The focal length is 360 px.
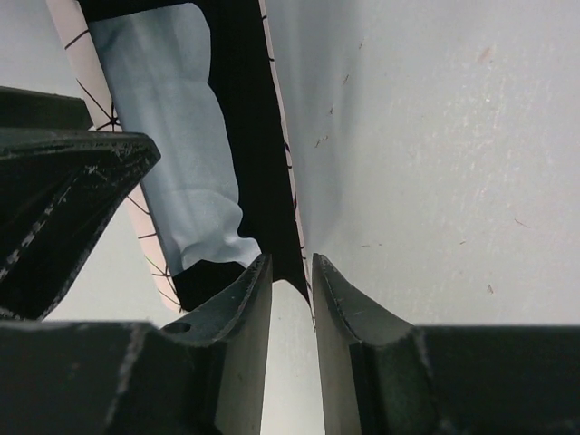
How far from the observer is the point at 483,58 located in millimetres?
141

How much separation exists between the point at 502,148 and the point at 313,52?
0.094 meters

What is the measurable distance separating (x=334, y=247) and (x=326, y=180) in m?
0.041

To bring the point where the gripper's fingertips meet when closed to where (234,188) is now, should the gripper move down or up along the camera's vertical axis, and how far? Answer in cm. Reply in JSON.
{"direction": "up", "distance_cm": 3.3}

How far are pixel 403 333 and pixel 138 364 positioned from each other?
0.052 m

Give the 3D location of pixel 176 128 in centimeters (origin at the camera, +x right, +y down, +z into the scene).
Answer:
(-5.9, -4.6, 17.8)

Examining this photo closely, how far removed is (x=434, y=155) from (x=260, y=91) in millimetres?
85

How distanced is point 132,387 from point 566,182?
0.614 ft

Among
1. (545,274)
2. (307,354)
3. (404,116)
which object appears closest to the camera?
(404,116)

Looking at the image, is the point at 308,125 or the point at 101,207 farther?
the point at 308,125

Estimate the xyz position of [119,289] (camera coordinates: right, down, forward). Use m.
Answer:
(-0.131, 0.052, 0.263)

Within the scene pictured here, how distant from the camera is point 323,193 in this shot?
0.186 m

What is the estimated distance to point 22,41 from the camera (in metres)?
0.184

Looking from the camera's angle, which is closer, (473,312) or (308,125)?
(308,125)

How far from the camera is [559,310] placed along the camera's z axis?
0.187 m

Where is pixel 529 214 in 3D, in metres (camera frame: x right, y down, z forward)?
(0.112, -0.003, 0.167)

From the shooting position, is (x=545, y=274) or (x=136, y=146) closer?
(x=136, y=146)

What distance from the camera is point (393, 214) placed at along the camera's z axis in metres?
0.183

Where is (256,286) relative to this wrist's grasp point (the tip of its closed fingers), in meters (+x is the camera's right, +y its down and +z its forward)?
(-0.010, 0.003, -0.046)

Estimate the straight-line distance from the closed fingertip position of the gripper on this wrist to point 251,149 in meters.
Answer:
0.060

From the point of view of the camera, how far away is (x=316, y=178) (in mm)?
183

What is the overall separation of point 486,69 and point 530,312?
132 mm

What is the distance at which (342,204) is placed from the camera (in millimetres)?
187

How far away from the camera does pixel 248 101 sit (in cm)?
16.1

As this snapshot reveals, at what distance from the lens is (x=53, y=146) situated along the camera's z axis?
110mm

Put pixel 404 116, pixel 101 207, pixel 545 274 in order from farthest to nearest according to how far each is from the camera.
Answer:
pixel 545 274, pixel 404 116, pixel 101 207

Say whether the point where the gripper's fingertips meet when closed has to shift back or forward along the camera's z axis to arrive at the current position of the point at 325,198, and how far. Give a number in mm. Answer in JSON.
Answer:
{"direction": "forward", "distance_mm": 38}
